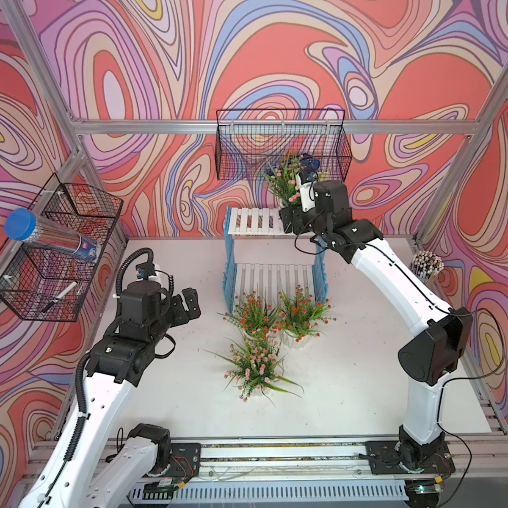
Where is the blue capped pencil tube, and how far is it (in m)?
(45, 233), 0.663 m
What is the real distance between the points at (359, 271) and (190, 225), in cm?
79.5
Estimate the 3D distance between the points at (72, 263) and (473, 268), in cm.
112.8
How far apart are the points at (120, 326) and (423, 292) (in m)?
0.514
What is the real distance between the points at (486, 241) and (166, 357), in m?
0.929
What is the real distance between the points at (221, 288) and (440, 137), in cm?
82.1
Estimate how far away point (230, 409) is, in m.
0.828
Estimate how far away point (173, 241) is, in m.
1.259
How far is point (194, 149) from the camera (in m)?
0.988
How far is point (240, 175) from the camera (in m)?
1.065
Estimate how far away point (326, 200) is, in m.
0.617
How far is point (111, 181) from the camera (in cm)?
105.9
